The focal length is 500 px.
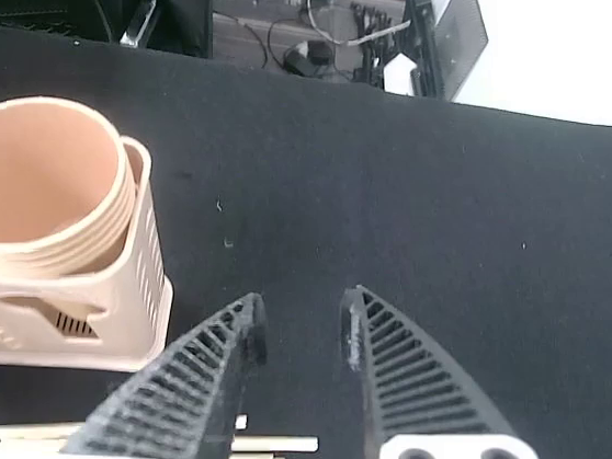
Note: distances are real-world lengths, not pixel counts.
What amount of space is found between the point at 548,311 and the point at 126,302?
324mm

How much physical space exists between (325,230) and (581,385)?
224mm

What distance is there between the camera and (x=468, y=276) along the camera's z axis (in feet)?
1.32

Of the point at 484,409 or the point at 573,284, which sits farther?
the point at 573,284

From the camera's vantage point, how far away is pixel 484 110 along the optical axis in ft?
1.60

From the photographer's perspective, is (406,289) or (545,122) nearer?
(406,289)

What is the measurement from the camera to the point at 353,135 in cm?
44.8

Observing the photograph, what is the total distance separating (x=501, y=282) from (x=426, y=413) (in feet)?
1.13

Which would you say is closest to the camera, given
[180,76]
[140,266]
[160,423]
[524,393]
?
[160,423]

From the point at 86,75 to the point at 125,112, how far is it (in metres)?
0.05

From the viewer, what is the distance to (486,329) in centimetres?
38.5

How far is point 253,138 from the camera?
1.401ft

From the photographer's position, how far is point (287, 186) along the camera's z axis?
0.41 metres

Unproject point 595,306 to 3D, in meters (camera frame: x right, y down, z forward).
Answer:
(0.235, 0.063, 0.412)

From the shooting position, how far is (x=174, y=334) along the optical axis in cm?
34.2

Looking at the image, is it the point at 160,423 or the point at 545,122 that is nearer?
the point at 160,423

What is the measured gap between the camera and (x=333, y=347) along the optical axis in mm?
357

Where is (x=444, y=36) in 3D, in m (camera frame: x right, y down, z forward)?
(0.376, -0.523, 1.357)

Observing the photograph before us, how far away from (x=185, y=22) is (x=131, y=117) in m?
0.44

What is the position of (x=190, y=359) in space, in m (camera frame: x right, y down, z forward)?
(-0.024, 0.027, 0.104)

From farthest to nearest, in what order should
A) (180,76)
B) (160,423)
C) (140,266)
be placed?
(180,76) → (140,266) → (160,423)

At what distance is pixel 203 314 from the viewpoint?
1.152 ft

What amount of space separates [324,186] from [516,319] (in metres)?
0.18
